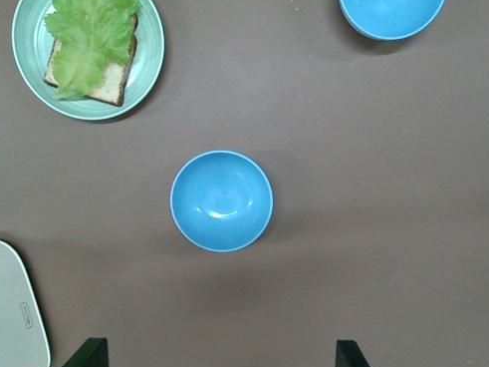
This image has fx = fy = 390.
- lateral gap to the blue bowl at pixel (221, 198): Left 2.8cm.
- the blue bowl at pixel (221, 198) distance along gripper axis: 39.4cm.
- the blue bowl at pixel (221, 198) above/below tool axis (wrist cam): Up 3.3cm.
